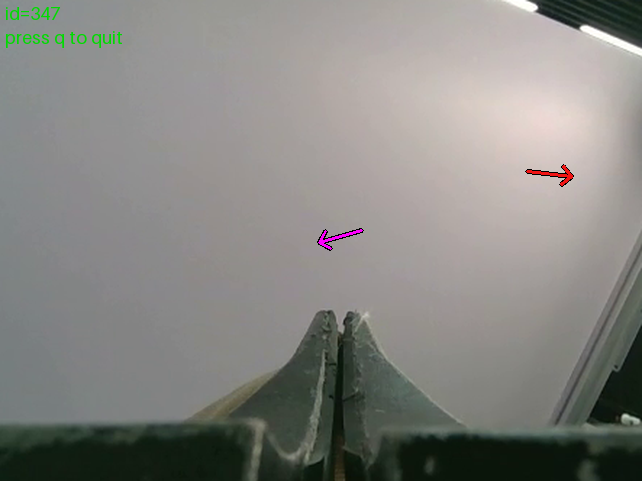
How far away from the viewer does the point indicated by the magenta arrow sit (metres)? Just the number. 0.697
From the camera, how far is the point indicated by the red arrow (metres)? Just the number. 0.683
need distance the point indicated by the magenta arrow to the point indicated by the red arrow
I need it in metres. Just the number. 0.322
